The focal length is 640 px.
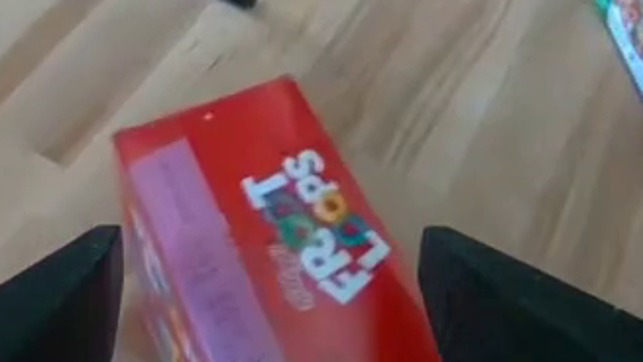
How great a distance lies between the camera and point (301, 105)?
5.16 inches

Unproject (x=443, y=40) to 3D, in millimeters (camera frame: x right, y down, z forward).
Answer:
(57, -67, 312)

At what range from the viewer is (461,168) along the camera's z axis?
0.280 meters

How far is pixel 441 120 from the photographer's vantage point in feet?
0.949

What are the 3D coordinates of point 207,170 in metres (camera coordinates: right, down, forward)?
(-0.022, -0.002, 0.120)

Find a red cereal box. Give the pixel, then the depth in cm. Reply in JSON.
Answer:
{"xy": [268, 292], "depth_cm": 11.0}

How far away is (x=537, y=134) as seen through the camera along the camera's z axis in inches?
11.60

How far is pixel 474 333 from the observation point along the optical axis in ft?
0.307

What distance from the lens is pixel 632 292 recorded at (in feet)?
0.874

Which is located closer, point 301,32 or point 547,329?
point 547,329

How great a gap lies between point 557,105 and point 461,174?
63mm

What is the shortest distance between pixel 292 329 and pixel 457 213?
0.562ft

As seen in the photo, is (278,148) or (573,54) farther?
(573,54)

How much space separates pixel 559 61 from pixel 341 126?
0.377 ft

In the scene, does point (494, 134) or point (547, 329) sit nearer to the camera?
point (547, 329)

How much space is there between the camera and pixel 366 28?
30.8cm

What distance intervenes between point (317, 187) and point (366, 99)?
6.75 inches

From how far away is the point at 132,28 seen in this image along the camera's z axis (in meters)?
0.284
